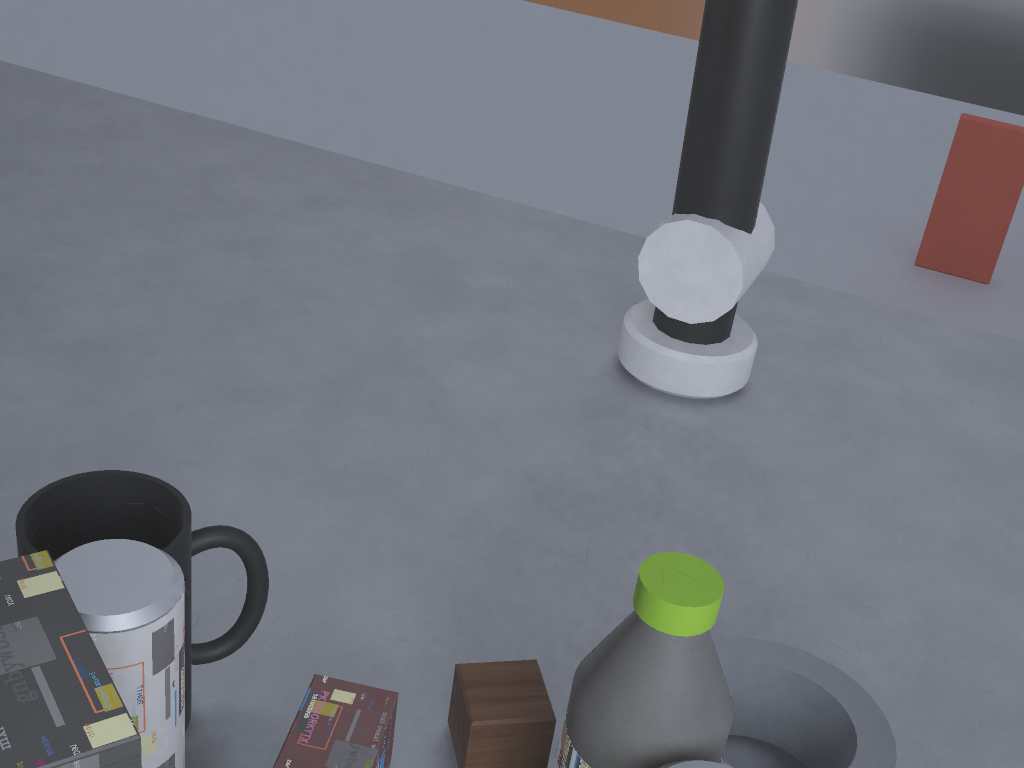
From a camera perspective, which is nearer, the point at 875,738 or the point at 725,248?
the point at 875,738

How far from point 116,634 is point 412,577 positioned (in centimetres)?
26.4

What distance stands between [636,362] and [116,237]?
429mm

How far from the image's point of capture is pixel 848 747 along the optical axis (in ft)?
1.957

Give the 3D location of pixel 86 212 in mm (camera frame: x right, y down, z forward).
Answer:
(-349, -141, 1065)

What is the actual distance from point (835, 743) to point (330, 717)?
0.237 m

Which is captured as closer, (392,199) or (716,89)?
(716,89)

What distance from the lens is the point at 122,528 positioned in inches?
23.26

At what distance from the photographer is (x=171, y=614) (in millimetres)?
484

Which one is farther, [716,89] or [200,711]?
[716,89]

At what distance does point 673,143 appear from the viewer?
3.764 metres

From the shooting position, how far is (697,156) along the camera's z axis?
865 mm

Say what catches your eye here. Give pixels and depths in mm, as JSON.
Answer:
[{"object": "bottle", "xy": [653, 677], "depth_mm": 452}]

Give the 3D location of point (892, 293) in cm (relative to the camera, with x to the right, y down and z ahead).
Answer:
(89.4, -21.3, 304.7)

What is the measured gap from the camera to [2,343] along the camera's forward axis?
2.868ft

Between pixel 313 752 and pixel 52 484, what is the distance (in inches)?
6.37

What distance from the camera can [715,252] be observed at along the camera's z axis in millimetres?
873

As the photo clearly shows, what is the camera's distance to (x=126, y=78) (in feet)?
11.983
